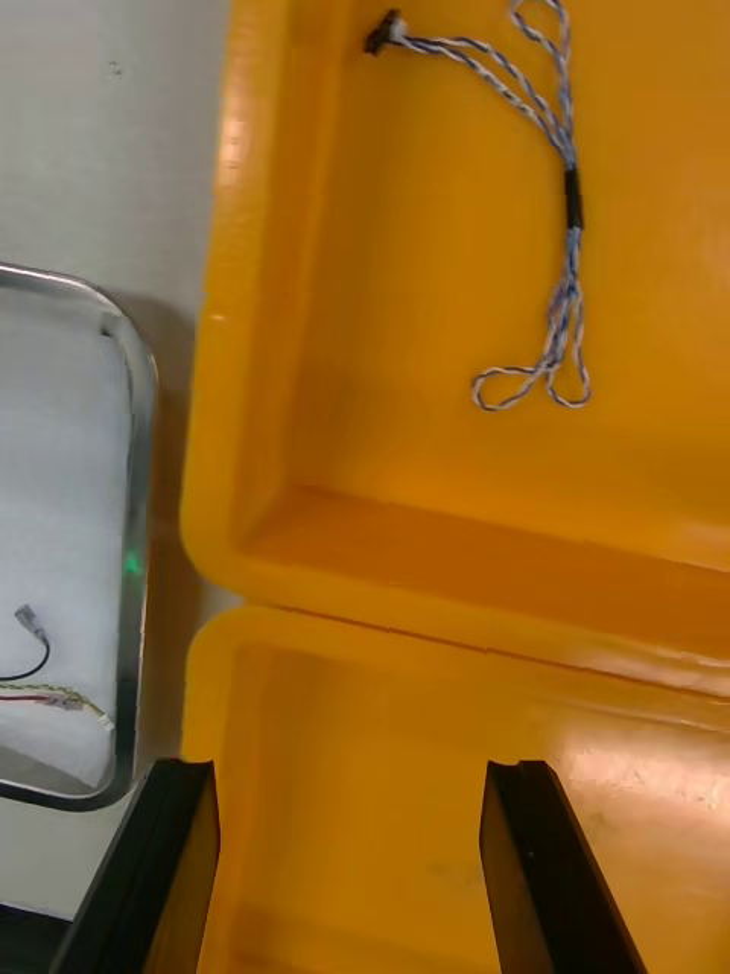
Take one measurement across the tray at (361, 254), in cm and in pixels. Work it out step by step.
Real size ≈ 19.6 cm
Edges: (456, 66), (456, 642)
Size in the image = 642 − 66 = 576 px
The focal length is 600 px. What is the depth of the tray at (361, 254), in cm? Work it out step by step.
Distance from the camera = focal length × real size ÷ size in the image = 600 × 19.6 ÷ 576 = 20.4 cm
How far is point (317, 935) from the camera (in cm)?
34.9
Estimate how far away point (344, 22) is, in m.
0.200
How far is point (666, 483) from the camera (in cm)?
24.0
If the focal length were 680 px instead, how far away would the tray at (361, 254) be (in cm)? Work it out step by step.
Distance from the camera = focal length × real size ÷ size in the image = 680 × 19.6 ÷ 576 = 23.1 cm
